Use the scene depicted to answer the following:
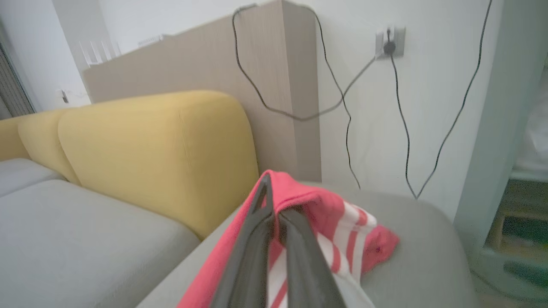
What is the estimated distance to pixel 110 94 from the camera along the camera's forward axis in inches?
49.01

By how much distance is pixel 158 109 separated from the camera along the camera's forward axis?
586mm

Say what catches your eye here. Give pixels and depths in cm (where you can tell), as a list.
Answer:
- black cable (301, 119)
- wooden panel (192, 64): 81.1 cm
- wall socket (389, 42): 63.1 cm

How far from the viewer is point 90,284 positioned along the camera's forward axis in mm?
422

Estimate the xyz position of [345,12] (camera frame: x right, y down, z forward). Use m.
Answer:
(0.233, -0.494, 0.669)

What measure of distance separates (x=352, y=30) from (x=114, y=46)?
1.643m

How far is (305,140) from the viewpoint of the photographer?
2.548 ft

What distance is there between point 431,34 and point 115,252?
3.415 feet

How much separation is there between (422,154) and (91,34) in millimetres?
2052

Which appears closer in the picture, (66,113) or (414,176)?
(414,176)

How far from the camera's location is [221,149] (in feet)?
2.090

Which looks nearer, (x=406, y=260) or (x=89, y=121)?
(x=406, y=260)

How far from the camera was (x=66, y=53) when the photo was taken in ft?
4.361

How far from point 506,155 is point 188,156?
87.9 cm

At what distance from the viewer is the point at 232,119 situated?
2.187 feet

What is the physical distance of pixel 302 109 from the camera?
734 millimetres

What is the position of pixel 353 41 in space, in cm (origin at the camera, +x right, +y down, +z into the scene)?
(26.8, -40.8, 69.1)

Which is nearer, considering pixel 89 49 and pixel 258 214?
pixel 258 214
